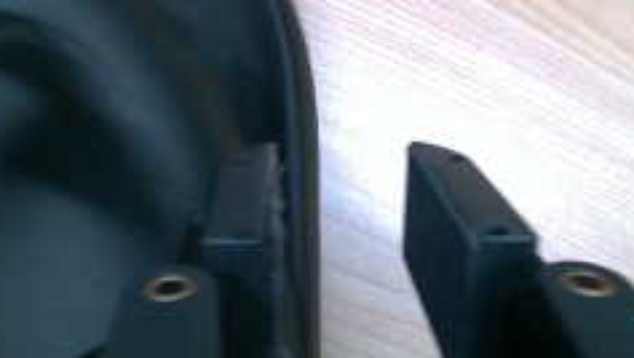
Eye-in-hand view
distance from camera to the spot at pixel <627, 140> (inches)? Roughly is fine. 8 in.
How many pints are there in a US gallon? Eight pints
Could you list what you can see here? A dark container with a raised rim, a light wood-grain surface and two black gripper fingers.
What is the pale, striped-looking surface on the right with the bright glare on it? A wood-grain surface
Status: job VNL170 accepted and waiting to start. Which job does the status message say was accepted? The accepted job is VNL170.
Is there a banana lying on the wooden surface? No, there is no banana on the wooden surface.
